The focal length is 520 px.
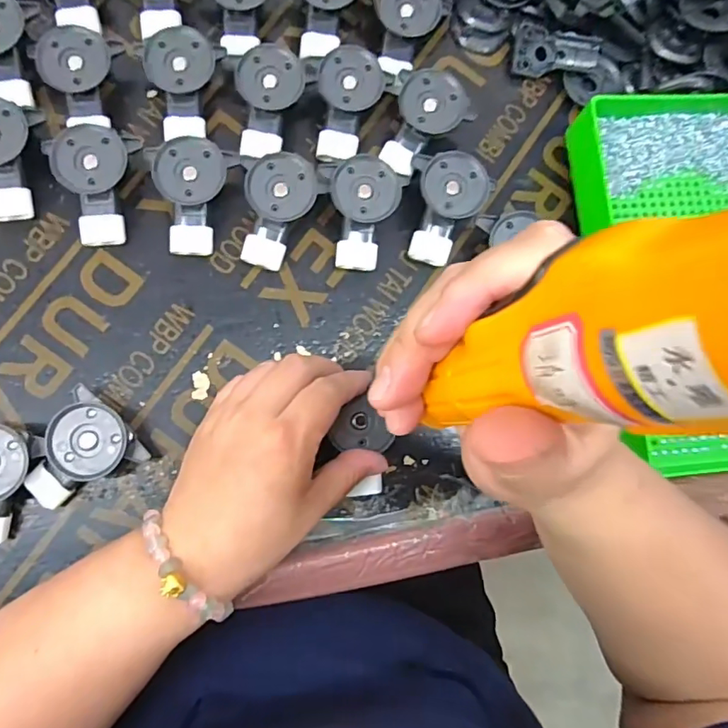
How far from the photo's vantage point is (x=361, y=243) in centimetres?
34.9

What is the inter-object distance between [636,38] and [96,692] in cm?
53.4

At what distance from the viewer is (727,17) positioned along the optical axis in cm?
39.2

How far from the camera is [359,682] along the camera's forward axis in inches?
12.52

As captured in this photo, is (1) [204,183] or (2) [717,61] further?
(2) [717,61]

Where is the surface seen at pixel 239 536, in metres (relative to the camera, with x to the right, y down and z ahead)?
(-0.061, 0.083, 0.240)

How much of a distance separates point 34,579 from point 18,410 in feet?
0.329

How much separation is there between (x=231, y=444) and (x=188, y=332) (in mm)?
108

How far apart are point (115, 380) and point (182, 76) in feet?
0.643

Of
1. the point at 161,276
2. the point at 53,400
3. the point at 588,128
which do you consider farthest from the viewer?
the point at 588,128

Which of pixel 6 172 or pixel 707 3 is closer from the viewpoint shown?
pixel 6 172

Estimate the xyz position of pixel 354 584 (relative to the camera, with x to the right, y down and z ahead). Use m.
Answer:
(-0.008, 0.136, 0.314)

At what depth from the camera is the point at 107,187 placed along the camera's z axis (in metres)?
0.309

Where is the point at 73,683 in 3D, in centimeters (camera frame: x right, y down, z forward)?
(-13.9, 15.2, 22.7)

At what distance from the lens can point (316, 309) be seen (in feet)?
1.137

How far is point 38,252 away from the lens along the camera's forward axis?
0.315 metres

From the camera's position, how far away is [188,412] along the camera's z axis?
1.047ft

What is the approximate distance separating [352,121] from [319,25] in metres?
0.073

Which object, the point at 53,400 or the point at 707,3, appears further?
the point at 707,3

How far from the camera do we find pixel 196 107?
340 millimetres

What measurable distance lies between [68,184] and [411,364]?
0.248m

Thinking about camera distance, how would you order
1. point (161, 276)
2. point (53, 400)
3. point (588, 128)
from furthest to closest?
point (588, 128) > point (161, 276) > point (53, 400)

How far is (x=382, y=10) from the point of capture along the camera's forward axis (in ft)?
1.200
